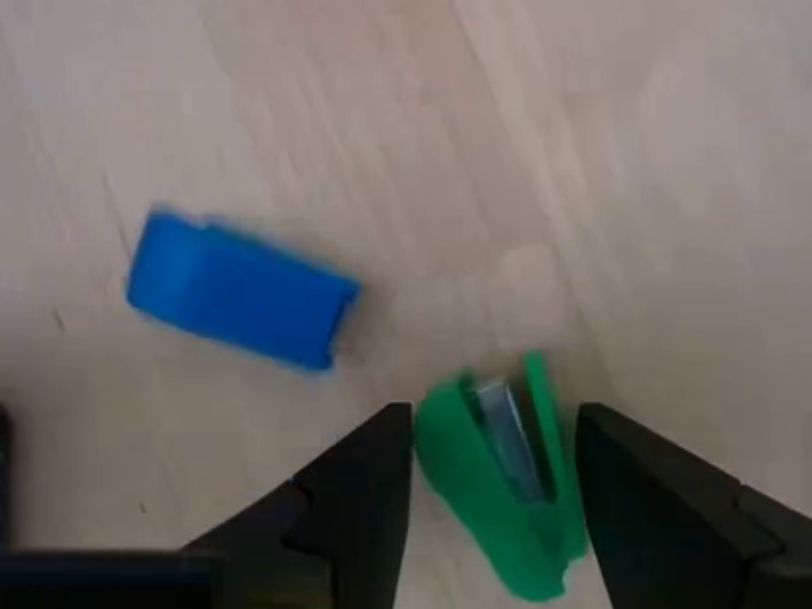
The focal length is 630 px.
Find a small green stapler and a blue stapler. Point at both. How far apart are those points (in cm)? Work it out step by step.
Small green stapler: pixel (499, 490), depth ≈ 11.0 cm
Blue stapler: pixel (240, 290), depth ≈ 11.0 cm
Difference across the image ≈ 5.7 cm
Depth difference = 11.0 − 11.0 = 0.0 cm
Straight-line distance = √(difference across the image² + depth difference²) = √(5.7² + 0.0²) = 5.7 cm
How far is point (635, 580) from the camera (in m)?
0.082
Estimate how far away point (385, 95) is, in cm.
11.9
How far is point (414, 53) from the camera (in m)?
0.118
